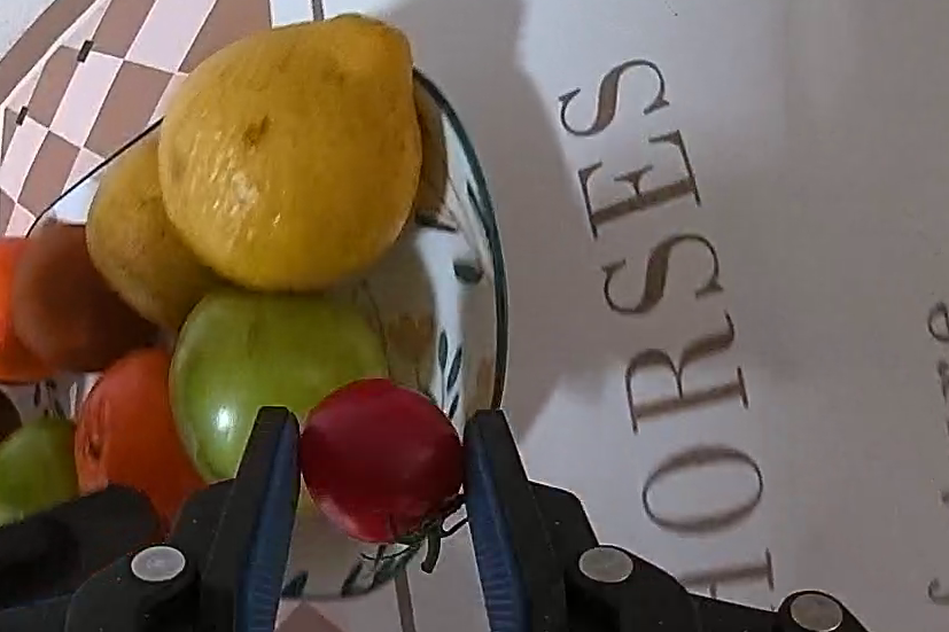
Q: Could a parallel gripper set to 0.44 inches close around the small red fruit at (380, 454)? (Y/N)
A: N.
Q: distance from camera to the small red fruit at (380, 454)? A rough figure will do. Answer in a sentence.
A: In this image, the depth of the small red fruit at (380, 454) is roughly 4 inches.
